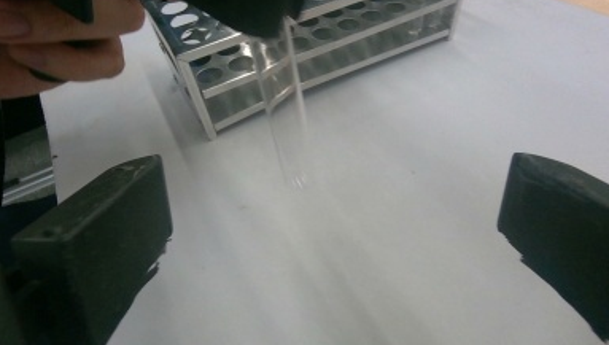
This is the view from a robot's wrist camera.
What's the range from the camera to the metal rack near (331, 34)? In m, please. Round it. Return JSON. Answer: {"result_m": 0.26}
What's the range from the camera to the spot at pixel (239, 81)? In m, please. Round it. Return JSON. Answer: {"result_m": 0.24}
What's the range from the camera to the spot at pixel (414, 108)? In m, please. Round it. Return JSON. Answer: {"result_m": 0.26}
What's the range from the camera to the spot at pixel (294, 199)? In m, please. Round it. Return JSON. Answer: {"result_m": 0.22}
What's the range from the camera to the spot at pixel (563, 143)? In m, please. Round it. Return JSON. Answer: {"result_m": 0.23}
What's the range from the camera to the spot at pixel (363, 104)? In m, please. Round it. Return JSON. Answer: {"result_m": 0.27}
